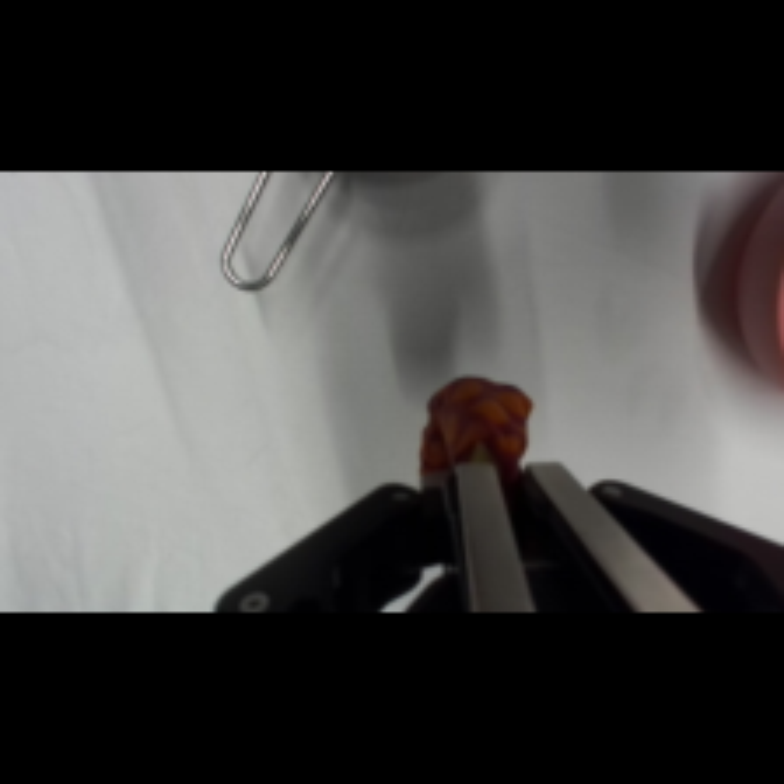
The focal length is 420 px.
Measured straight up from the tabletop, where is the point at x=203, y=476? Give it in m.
About 0.000 meters
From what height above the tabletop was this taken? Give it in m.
About 0.270 meters
